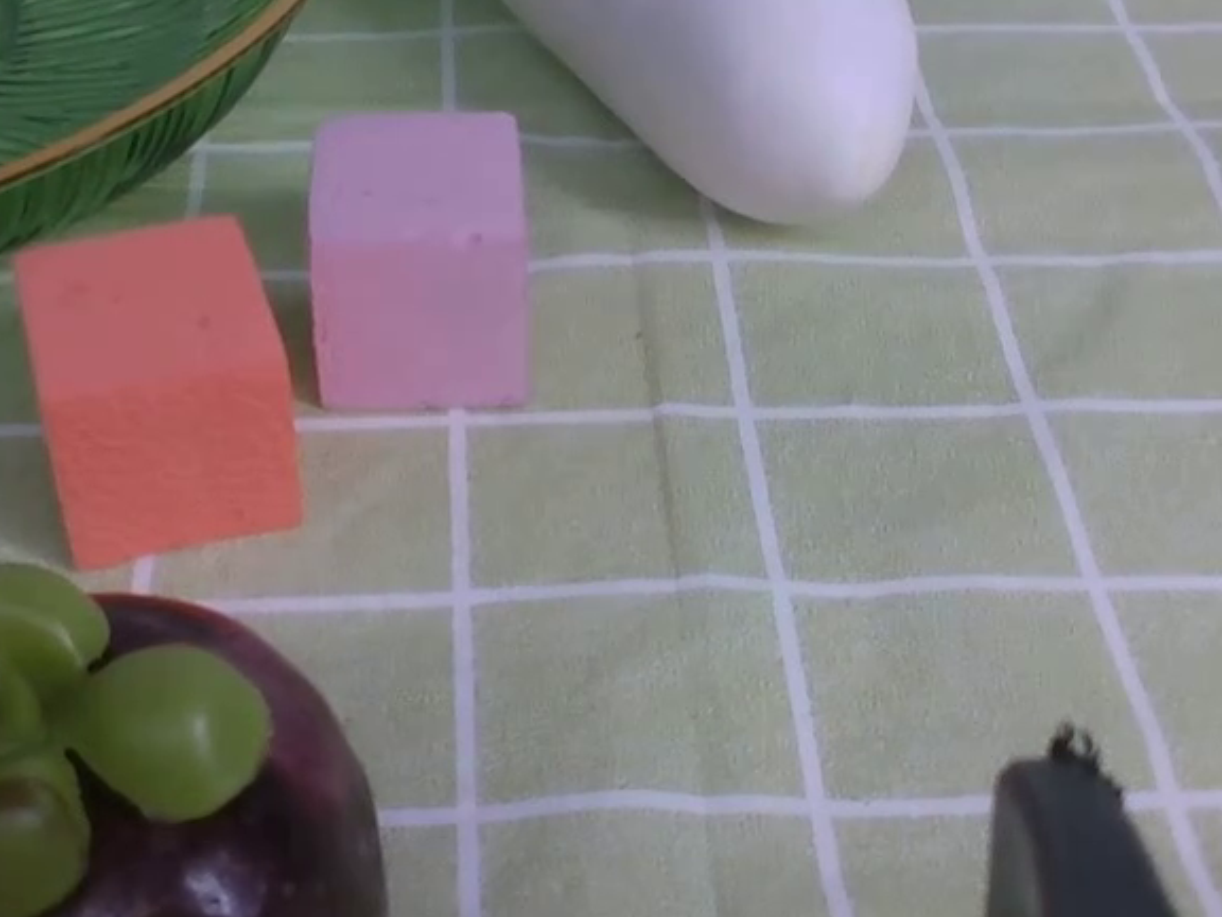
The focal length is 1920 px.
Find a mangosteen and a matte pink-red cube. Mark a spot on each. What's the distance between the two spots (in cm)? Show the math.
Mangosteen: pixel (81, 809), depth ≈ 19.2 cm
Matte pink-red cube: pixel (421, 200), depth ≈ 29.8 cm
Gap in the image plane ≈ 7.9 cm
Depth gap = 29.8 − 19.2 = 10.6 cm
Straight-line distance = √(gap in the image plane² + depth gap²) = √(7.9² + 10.6²) = 13.2 cm
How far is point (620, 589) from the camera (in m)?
0.287
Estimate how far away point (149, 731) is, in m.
0.193
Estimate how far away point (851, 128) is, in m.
0.320
